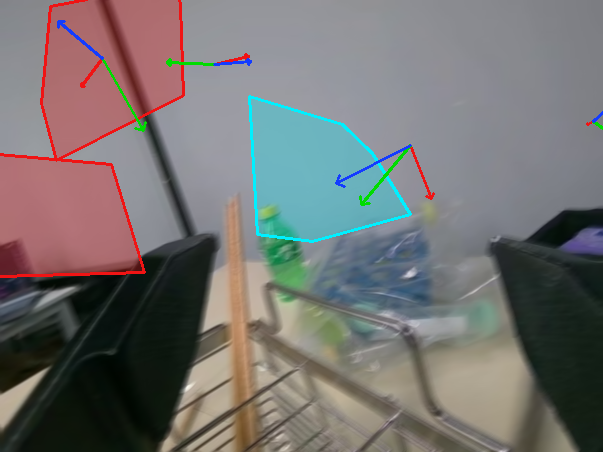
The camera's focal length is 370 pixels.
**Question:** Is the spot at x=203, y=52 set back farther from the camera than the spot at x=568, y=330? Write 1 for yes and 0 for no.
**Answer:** 1

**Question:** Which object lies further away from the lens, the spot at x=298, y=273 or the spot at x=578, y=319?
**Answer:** The spot at x=298, y=273, I'd say.

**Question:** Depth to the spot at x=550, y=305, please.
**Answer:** Roughly 7.5 cm from the viewpoint.

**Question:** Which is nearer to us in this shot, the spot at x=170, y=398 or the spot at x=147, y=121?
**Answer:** The spot at x=170, y=398, I think.

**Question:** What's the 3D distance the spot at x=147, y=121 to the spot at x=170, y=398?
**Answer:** Approximately 113.9 cm.

